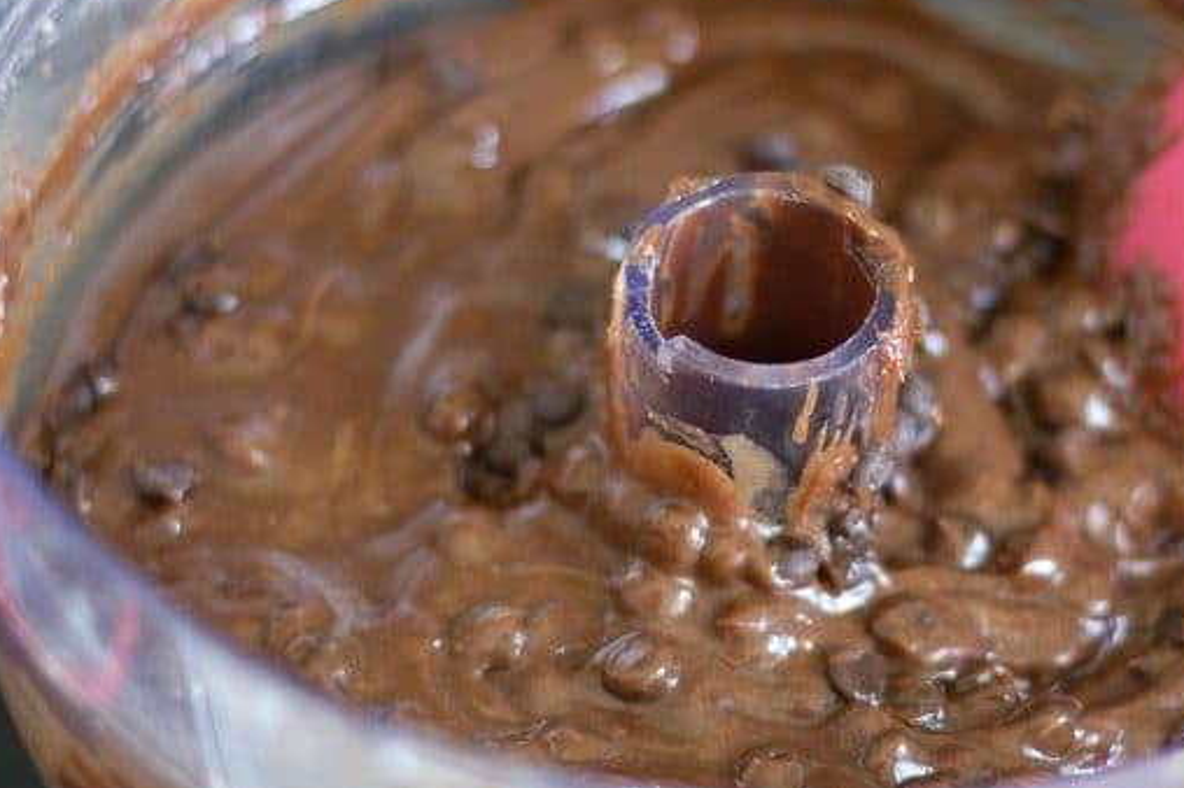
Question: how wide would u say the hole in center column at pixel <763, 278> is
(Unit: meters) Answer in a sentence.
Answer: Measured across, the hole in center column at pixel <763, 278> comes to 0.028 meters.

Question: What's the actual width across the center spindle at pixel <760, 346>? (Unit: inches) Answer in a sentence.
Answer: For the center spindle at pixel <760, 346>, the width is 1.5 inches.

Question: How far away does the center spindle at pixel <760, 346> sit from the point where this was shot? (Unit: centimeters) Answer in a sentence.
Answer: Relative to the camera, the center spindle at pixel <760, 346> sits at a depth of 41.2 centimeters.

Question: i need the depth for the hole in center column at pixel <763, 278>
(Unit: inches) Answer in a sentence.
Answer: In camera coordinates, the hole in center column at pixel <763, 278> has a depth of 16.0 inches.

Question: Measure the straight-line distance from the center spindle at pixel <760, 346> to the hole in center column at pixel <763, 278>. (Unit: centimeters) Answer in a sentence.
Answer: Taking depth into account, the center spindle at pixel <760, 346> and the hole in center column at pixel <763, 278> are 1.0 centimeters apart.

